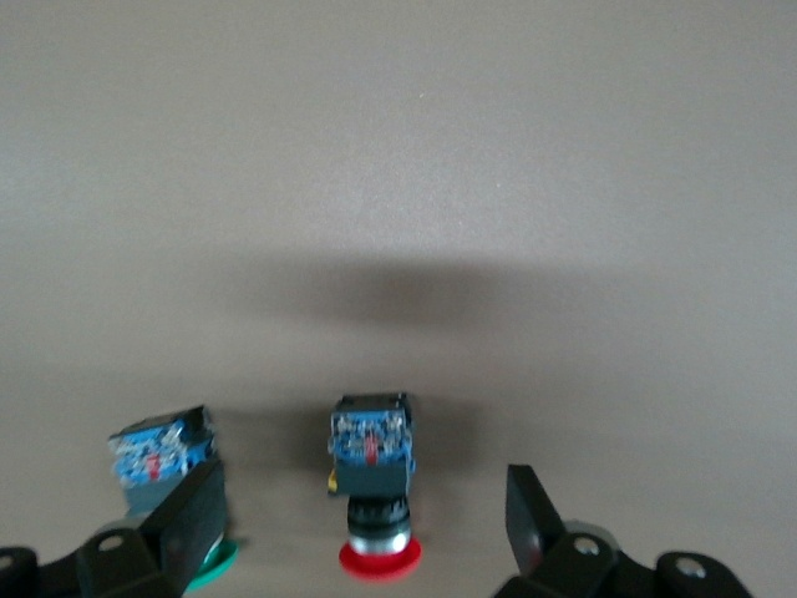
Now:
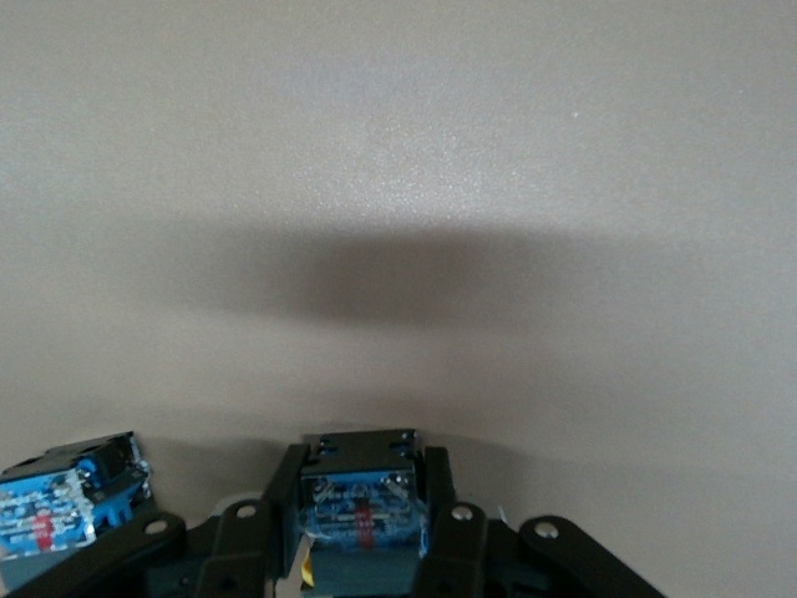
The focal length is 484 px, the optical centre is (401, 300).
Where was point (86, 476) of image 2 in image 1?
[180, 430]
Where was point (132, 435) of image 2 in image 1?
[203, 408]
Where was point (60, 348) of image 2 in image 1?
[154, 347]
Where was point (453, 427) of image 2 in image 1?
[426, 395]
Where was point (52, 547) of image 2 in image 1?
[159, 478]
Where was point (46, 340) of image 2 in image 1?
[144, 342]
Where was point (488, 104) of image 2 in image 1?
[442, 179]
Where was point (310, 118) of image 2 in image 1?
[325, 190]
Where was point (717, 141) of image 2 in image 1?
[591, 200]
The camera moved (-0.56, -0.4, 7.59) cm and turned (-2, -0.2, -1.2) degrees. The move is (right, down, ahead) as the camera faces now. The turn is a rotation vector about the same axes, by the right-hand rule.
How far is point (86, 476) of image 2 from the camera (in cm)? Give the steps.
In image 1: (180, 430)
Lens distortion: small
Without the rotation = (180, 430) rotated by (2, 0.2, 1.2) degrees = (181, 407)
Disparity in x = 181 − 86 = 95 px
Pixels from centre = 181 − 401 = -220 px
Depth = (focal length × move right − pixels from centre × move ahead) / disparity = (484 × (-0.56) − (-220) × 7.59) / 95 = (-271.04 − (-1669.8)) / 95 = 1398.76 / 95 = 14.7 cm
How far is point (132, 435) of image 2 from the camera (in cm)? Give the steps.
In image 1: (203, 408)
Lens distortion: small
Without the rotation = (203, 408) rotated by (2, 0.2, 1.2) degrees = (204, 386)
Disparity in x = 204 − 132 = 72 px
Pixels from centre = 204 − 401 = -197 px
Depth = (focal length × move right − pixels from centre × move ahead) / disparity = (484 × (-0.56) − (-197) × 7.59) / 72 = (-271.04 − (-1495.23)) / 72 = 1224.19 / 72 = 17.0 cm
